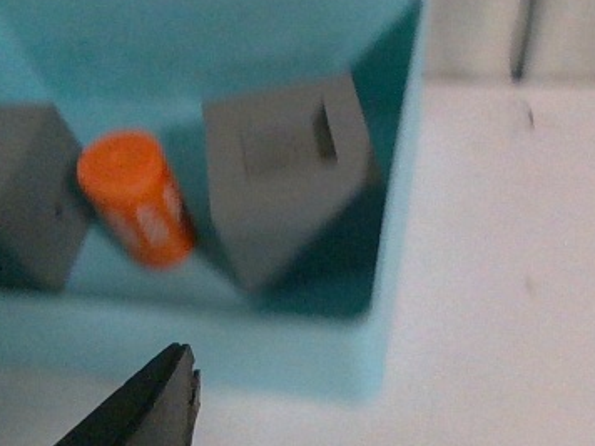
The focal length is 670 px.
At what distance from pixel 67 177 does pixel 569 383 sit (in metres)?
0.328

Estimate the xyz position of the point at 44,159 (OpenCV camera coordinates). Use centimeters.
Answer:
(-15.0, -3.8, 41.7)

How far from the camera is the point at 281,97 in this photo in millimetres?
416

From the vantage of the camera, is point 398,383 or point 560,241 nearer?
point 398,383

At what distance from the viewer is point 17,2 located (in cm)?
47.4

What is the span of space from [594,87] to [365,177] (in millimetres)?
228

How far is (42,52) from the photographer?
50.0 cm

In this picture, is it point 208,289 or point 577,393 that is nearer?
point 577,393

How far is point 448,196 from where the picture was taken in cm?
44.4

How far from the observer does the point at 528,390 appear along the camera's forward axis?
0.359 metres

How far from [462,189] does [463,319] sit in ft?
0.321

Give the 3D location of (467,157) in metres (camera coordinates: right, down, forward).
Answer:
(0.120, -0.046, 0.458)

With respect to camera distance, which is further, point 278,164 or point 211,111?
point 211,111

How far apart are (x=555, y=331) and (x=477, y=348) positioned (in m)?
0.048

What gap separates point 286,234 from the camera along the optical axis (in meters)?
0.366

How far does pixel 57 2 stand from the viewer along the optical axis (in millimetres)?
466

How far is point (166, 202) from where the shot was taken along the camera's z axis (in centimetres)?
39.9
